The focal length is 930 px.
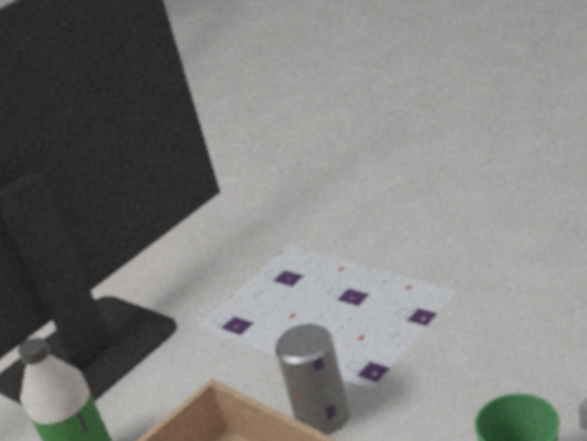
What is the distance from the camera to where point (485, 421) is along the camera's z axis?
917mm

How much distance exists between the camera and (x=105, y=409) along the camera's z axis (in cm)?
118.5

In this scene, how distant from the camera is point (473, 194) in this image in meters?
1.430

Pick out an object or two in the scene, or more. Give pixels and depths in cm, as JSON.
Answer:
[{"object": "cup", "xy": [519, 432], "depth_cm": 93.7}]

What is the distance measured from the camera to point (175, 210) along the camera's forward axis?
1357 mm

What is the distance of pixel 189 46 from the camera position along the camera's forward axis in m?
2.230

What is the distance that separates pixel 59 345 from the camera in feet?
4.293

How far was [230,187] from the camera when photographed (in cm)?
161.2

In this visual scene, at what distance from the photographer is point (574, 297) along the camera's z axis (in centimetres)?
117.4
